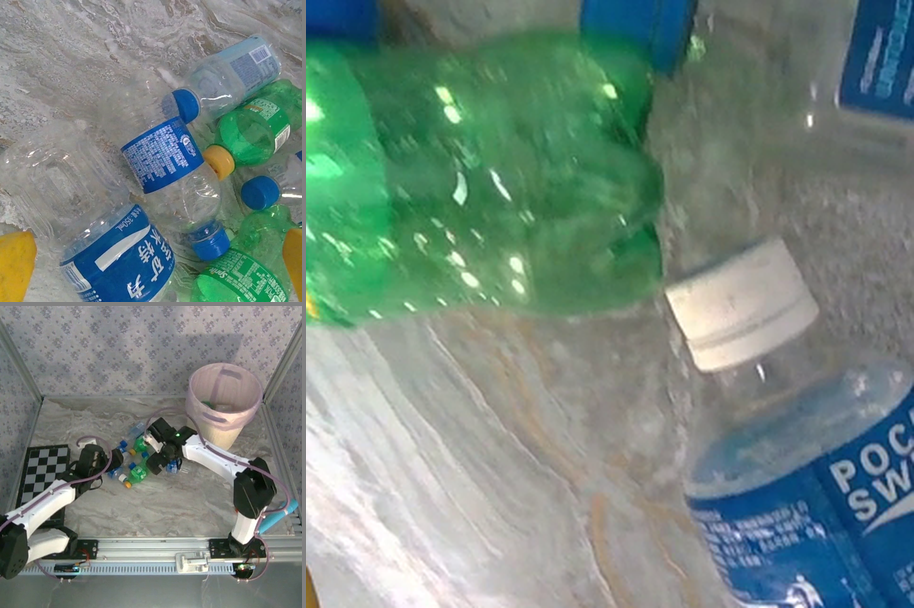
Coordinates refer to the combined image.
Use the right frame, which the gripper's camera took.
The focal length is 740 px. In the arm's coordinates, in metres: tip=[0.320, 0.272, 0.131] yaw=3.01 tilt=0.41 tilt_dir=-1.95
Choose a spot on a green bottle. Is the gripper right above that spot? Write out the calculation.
Green bottle: at (373, 179)
Going straight down, the gripper lands at: (641, 423)
Offset right in the picture ≈ -0.051 m
Offset up in the picture ≈ 0.060 m
Picture right, in the arm's axes = (cos(yaw), sin(yaw)) = (cos(3.01), sin(3.01)) = (-0.991, 0.131)
Picture up, in the arm's axes = (-sin(yaw), cos(yaw)) = (-0.131, -0.991)
Move = offset right * picture right + offset up * picture up = -0.051 * (-0.991, 0.131) + 0.060 * (-0.131, -0.991) = (0.043, -0.066) m
Goal = tip + move = (0.320, 0.272) + (0.043, -0.066) = (0.363, 0.206) m
Distance to move = sqrt(0.043^2 + (-0.066)^2) = 0.079 m
Lined up (within 0.02 m)? 0.079 >= 0.02, so no
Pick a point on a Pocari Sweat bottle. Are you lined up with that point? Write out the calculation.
Pocari Sweat bottle: at (846, 519)
Going straight down, the gripper lands at: (641, 423)
Offset right in the picture ≈ 0.038 m
Offset up in the picture ≈ -0.009 m
Picture right, in the arm's axes = (cos(yaw), sin(yaw)) = (cos(3.01), sin(3.01)) = (-0.991, 0.131)
Picture up, in the arm's axes = (-sin(yaw), cos(yaw)) = (-0.131, -0.991)
Move = offset right * picture right + offset up * picture up = 0.038 * (-0.991, 0.131) + (-0.009) * (-0.131, -0.991) = (-0.036, 0.014) m
Goal = tip + move = (0.320, 0.272) + (-0.036, 0.014) = (0.284, 0.286) m
Distance to move = sqrt((-0.036)^2 + 0.014^2) = 0.039 m
Lined up (within 0.02 m)? 0.039 >= 0.02, so no
